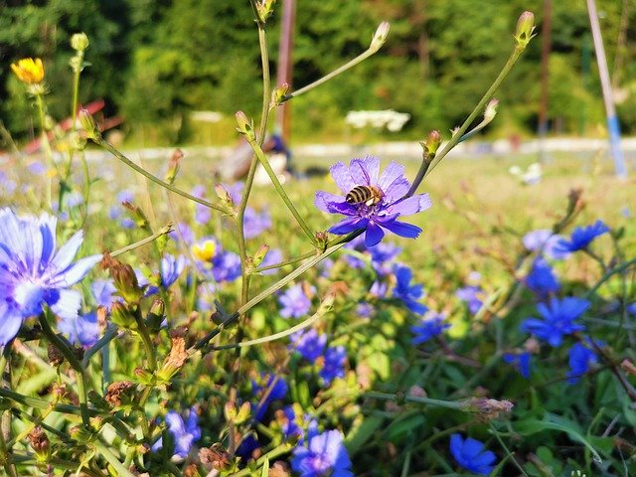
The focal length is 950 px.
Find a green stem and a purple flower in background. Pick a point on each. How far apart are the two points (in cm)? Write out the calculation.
Green stem: pixel (274, 289), depth ≈ 29.9 cm
Purple flower in background: pixel (373, 208), depth ≈ 30.6 cm
Gap in the image plane ≈ 4.1 cm
Depth gap = 30.6 − 29.9 = 0.7 cm
Distance = √(gap in the image plane² + depth gap²) = √(4.1² + 0.7²) = 4.2 cm
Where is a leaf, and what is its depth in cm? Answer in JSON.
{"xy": [556, 426], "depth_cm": 38.9}
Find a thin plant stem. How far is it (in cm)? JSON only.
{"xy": [466, 124], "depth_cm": 30.5}
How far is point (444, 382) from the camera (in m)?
0.523
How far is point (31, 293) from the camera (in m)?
0.257
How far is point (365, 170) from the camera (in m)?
0.330
